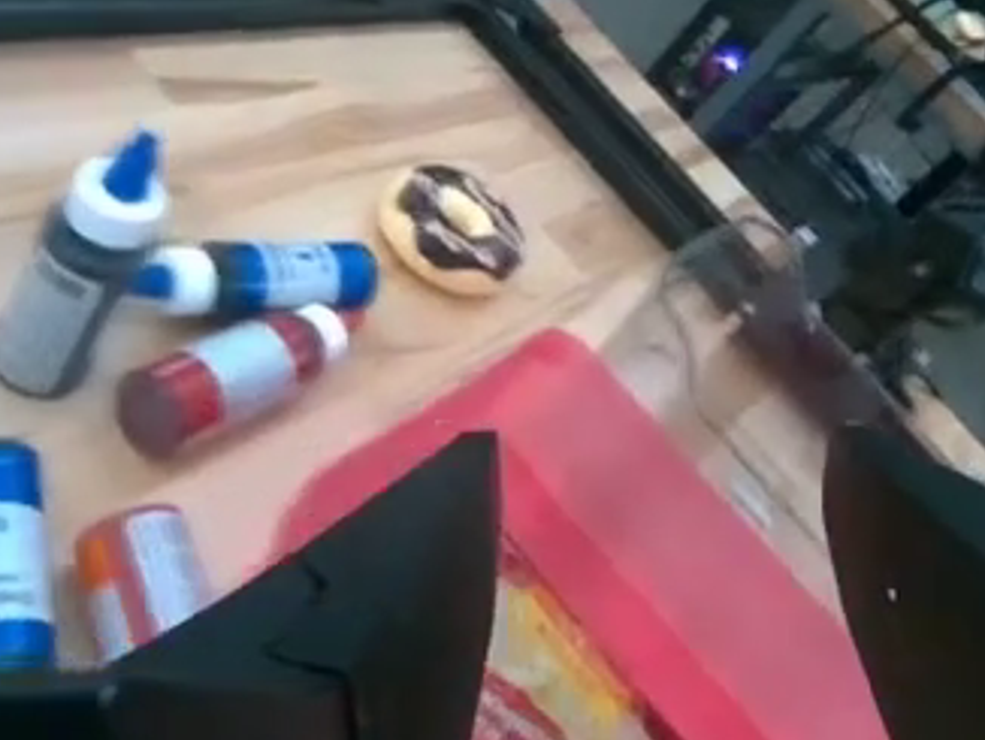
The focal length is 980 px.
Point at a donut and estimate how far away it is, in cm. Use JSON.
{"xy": [448, 225], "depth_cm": 52.9}
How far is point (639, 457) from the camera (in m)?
0.460
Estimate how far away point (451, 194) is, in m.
0.548
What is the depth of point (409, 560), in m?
0.072
